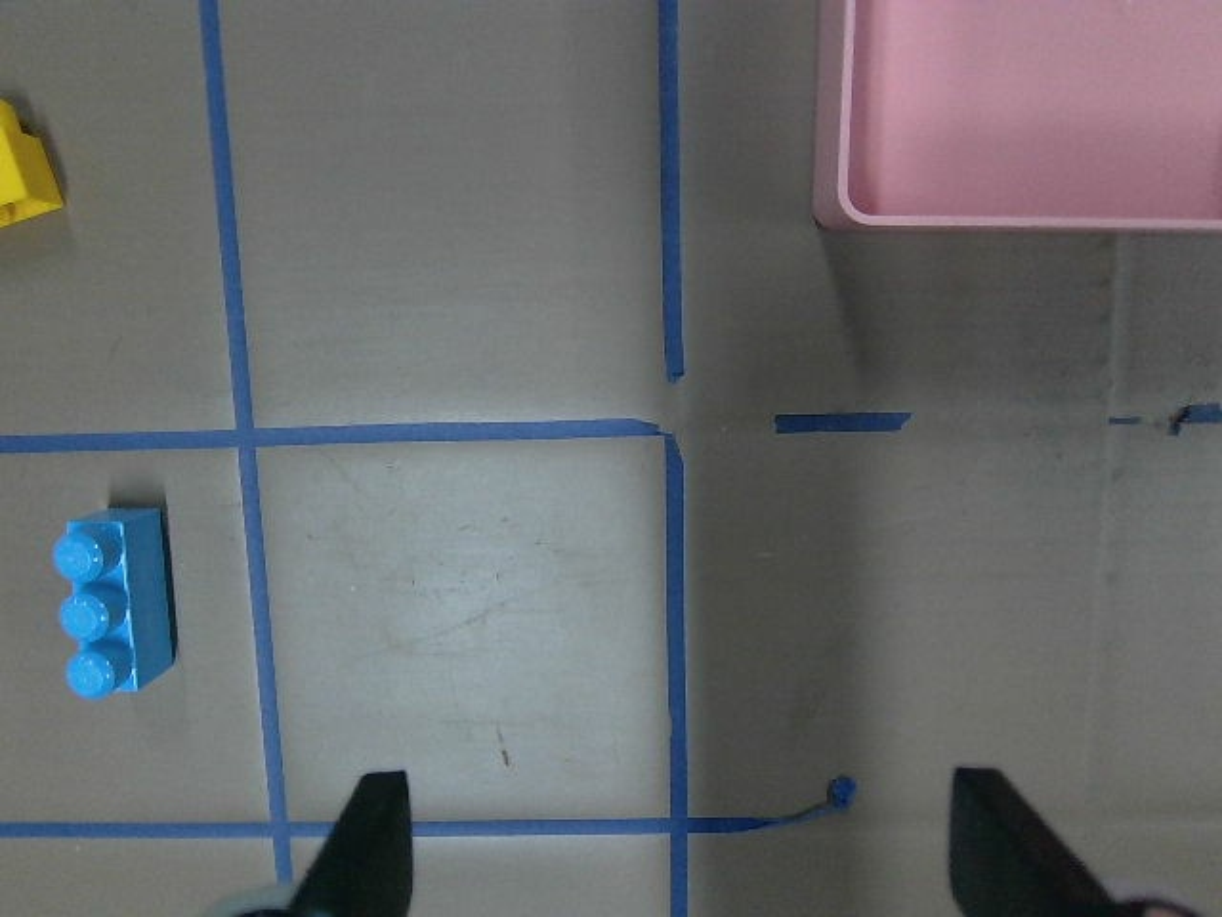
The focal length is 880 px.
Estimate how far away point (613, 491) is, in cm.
49.7
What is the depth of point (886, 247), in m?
0.473
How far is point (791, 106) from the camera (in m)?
0.463
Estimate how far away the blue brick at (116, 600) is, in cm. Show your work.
True size ≈ 10.2 cm
Endpoints: (107, 508), (126, 693)
Size in pixels = √((126 - 107)² + (693 - 508)²) = 186 px
Distance = focal length · true size / size in pixels = 880 · 10.2 / 186 = 48.3 cm
